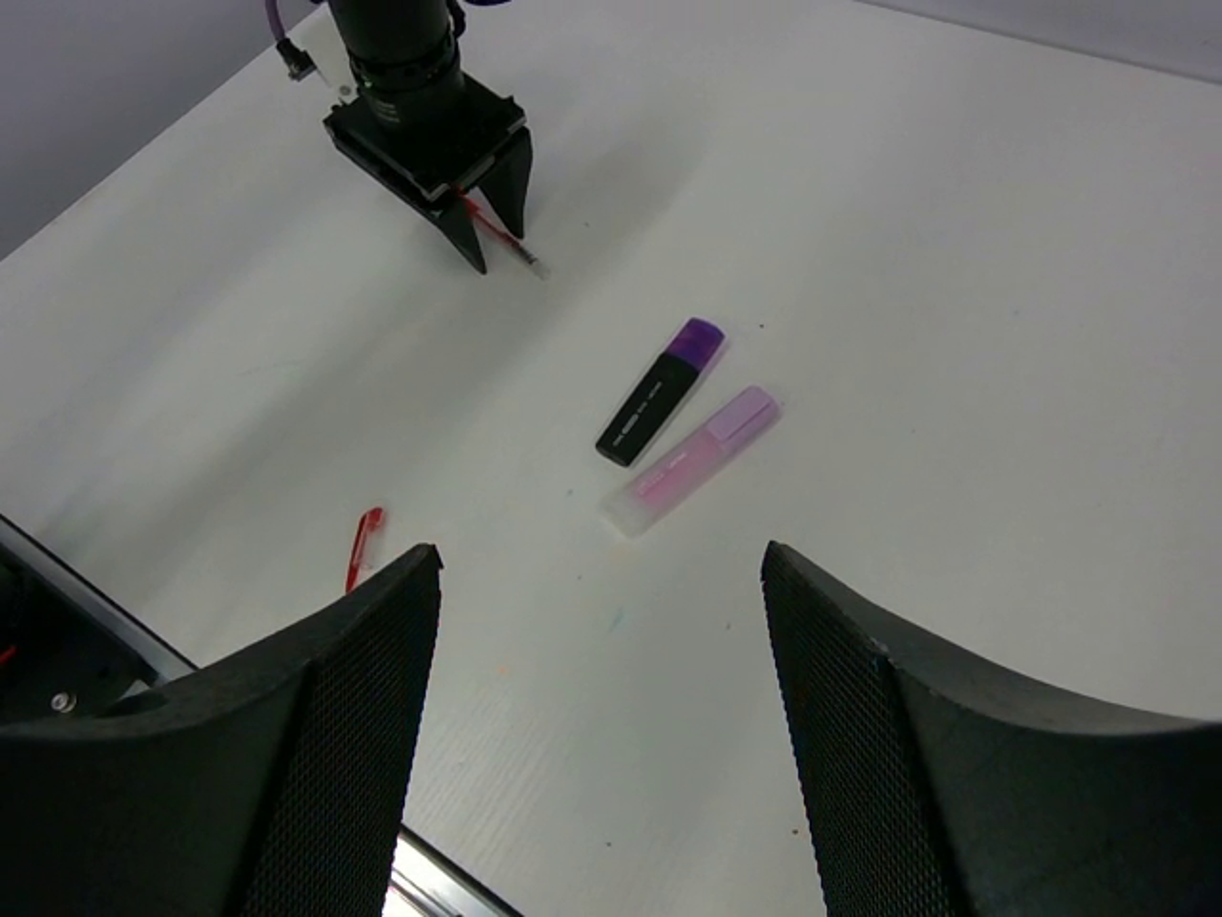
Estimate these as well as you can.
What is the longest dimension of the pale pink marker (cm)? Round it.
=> roughly 12 centimeters
